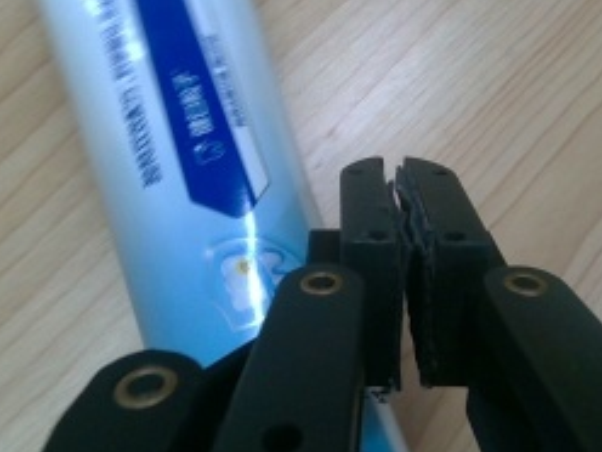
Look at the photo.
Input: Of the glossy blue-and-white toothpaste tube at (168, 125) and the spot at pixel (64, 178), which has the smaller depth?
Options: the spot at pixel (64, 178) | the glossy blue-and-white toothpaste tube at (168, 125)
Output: the glossy blue-and-white toothpaste tube at (168, 125)
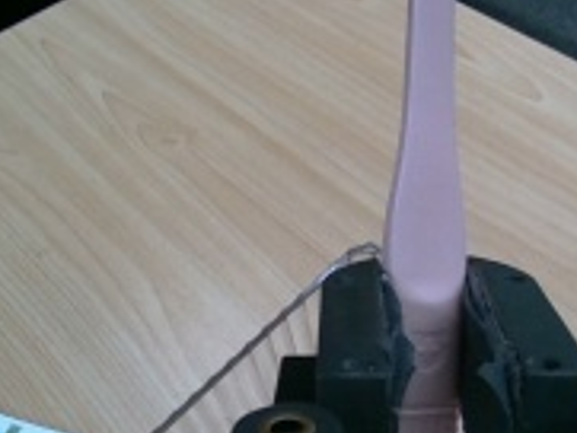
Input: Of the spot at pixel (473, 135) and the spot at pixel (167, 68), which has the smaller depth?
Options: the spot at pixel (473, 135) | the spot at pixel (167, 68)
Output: the spot at pixel (473, 135)
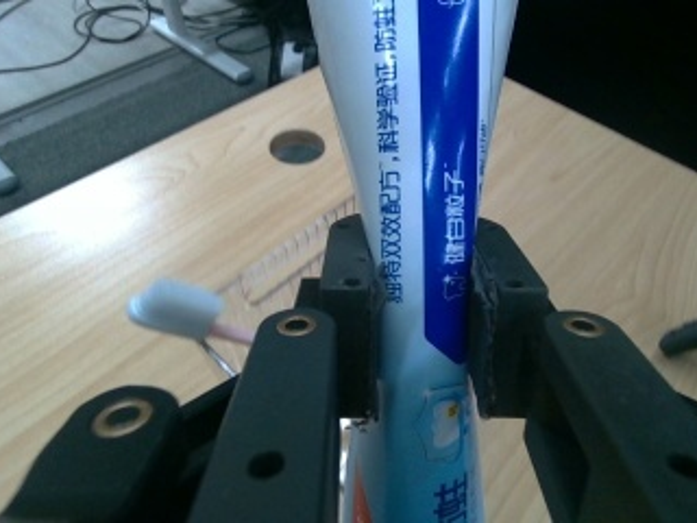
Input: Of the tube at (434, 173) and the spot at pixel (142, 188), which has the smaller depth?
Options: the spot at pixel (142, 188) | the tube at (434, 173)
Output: the tube at (434, 173)
